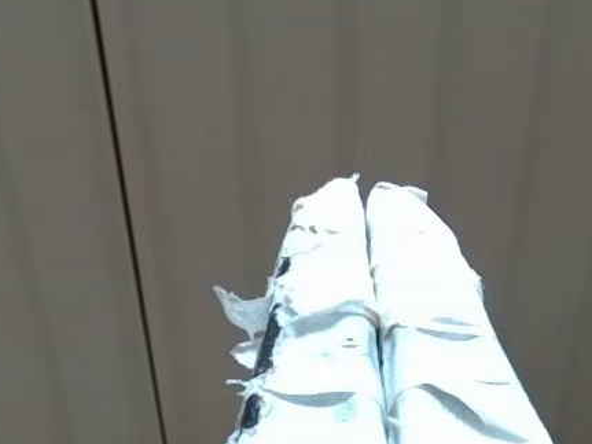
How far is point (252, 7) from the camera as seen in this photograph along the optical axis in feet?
1.208

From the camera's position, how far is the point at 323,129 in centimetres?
40.3

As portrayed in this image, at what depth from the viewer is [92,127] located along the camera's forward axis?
391 mm

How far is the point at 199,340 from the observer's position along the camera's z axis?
1.539 feet

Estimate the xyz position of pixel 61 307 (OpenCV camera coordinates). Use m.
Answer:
(-0.119, 0.043, 0.448)

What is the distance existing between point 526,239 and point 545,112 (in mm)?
72

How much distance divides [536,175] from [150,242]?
18.8 centimetres

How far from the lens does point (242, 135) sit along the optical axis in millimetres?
401

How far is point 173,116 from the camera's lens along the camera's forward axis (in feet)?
1.286

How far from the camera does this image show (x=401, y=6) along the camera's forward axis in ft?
1.228

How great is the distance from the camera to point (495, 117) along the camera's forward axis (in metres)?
0.409

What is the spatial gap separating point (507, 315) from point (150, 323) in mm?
191

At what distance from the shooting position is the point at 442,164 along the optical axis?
421 mm

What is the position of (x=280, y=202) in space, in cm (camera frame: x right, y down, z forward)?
(-0.7, -0.9, 42.3)

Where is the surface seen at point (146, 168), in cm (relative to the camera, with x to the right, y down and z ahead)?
(-6.8, -2.4, 40.6)
